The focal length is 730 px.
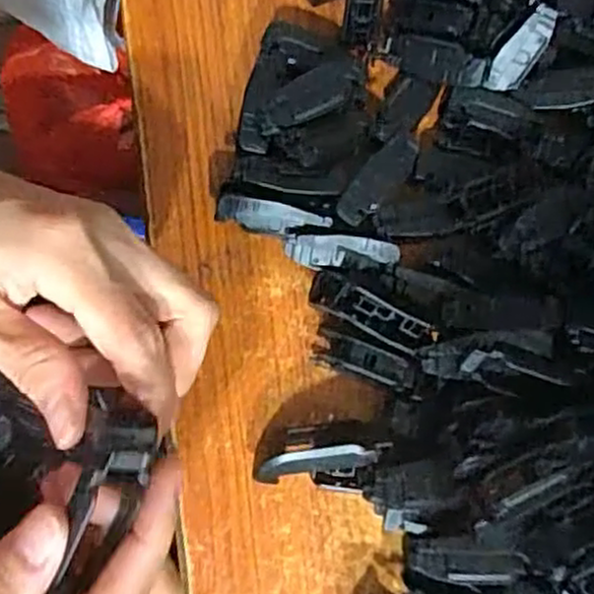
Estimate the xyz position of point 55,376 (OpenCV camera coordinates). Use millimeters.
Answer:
(-72, 23, 220)

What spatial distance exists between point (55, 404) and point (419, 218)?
17.1 centimetres

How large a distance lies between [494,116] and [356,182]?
74mm

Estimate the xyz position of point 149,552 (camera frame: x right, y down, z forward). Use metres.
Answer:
(-0.040, 0.067, 0.202)

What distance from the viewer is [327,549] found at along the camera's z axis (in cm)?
30.8

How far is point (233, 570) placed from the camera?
30.1 centimetres

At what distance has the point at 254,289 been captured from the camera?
31.9 cm

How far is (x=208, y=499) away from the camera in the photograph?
30.3 centimetres

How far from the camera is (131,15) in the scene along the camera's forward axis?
0.324 metres

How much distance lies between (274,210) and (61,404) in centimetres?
12.7

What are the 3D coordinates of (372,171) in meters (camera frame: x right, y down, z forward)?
(0.033, -0.055, 0.318)

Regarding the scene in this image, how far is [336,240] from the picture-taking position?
0.309 m

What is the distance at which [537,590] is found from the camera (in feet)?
0.940

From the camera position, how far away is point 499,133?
0.328 metres

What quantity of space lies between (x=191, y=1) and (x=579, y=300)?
21.7 cm

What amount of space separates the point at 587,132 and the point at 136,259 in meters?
0.210

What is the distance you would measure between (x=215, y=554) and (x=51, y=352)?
123 mm

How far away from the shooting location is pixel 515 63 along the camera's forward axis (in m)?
0.325
